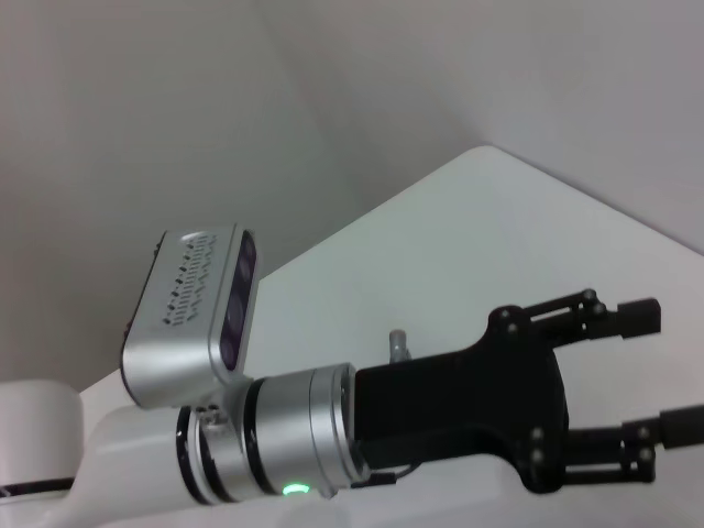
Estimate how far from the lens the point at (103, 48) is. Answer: It's roughly 1.19 metres from the lens.
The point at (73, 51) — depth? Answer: That's 1.17 metres.
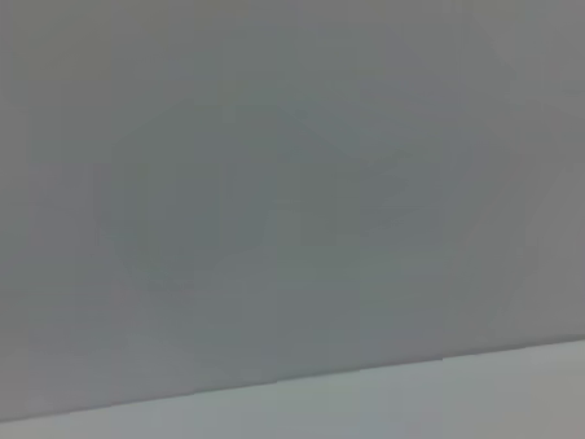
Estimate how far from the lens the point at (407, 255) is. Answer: It's roughly 0.37 metres from the lens.
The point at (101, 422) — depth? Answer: That's 0.49 metres.
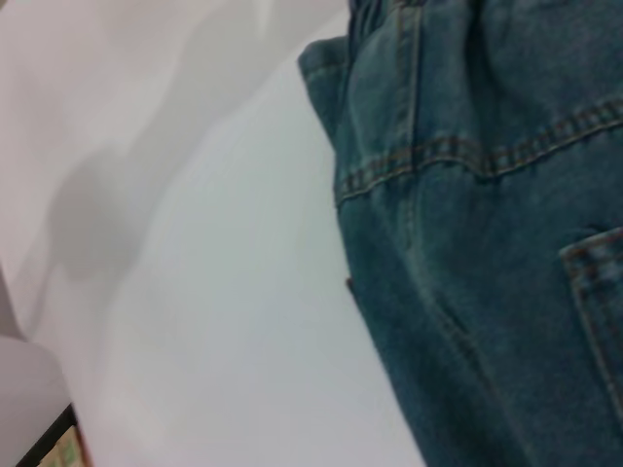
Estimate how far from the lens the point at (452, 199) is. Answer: It's roughly 0.19 metres from the lens.
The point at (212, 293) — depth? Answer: That's 0.33 metres.
